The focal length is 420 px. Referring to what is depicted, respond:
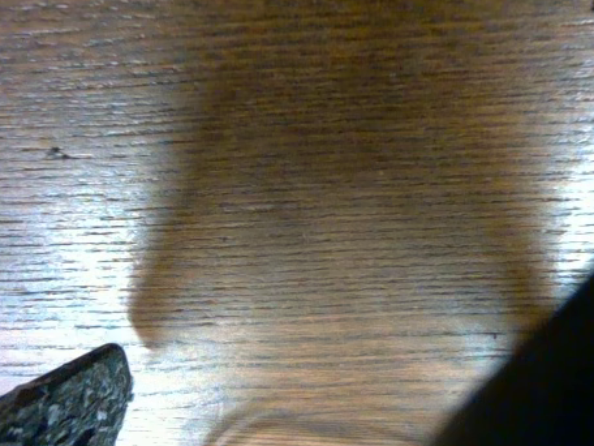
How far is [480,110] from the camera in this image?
0.062 meters

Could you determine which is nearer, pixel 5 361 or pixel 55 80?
pixel 55 80

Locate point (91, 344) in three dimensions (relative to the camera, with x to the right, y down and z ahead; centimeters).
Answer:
(-4.9, 3.0, 10.8)

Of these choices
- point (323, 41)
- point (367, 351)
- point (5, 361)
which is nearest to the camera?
point (323, 41)

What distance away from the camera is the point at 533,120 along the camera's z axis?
0.062m

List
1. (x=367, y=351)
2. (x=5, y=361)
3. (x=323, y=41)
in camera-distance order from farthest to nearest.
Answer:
(x=5, y=361)
(x=367, y=351)
(x=323, y=41)

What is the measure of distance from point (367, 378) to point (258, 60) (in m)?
0.076

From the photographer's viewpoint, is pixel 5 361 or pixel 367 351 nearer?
pixel 367 351

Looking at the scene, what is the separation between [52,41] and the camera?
6.7 cm

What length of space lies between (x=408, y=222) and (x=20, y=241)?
0.078 metres

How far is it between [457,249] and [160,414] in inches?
3.73

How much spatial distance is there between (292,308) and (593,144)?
64mm

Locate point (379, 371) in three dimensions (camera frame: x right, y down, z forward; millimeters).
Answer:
(20, 35, 100)

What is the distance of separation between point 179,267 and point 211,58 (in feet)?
0.143

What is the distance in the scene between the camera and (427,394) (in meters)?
0.102

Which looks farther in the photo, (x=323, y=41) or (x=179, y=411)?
(x=179, y=411)

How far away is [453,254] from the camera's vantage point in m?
0.078

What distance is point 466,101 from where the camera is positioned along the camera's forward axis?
0.202 ft

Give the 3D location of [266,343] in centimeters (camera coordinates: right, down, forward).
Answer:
(-0.7, 2.8, 9.9)

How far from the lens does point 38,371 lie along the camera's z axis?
0.117 m

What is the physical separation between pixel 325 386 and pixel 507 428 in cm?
5.0

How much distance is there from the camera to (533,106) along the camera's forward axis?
0.060 metres

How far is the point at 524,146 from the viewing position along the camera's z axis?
0.210 feet
